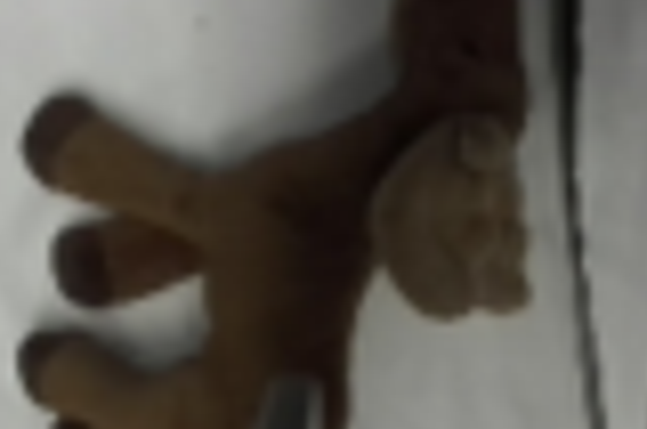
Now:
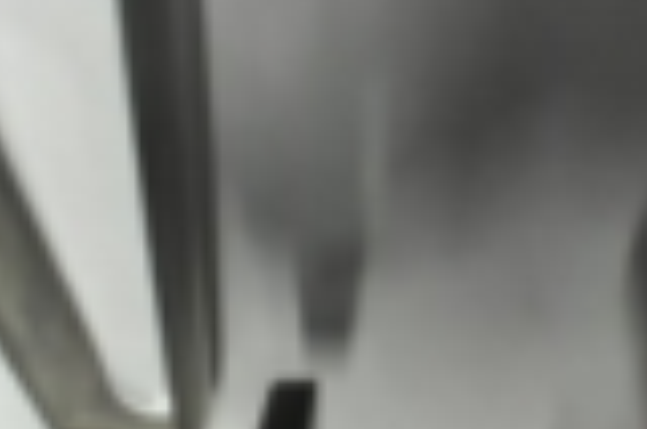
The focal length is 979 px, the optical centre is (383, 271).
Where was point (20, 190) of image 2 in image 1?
[581, 352]
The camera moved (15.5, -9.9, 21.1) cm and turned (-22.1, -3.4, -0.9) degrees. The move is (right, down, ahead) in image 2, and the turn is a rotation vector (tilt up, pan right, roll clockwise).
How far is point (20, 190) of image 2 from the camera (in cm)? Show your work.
Match in image 1: (581, 352)
Lens distortion: small
With the camera's turn undone = (581, 352) rotated by (22.1, 3.4, 0.9) degrees = (655, -33)
Shift in x = 655 - 20 = 635 px
Pixels from centre = 655 - 383 = 272 px
Depth = (focal length × move right - pixels from centre × move ahead) / shift = (979 × 15.5 - 272 × 21.1) / 635 = (15174.5 - 5739.2) / 635 = 9435.3 / 635 = 14.9 cm
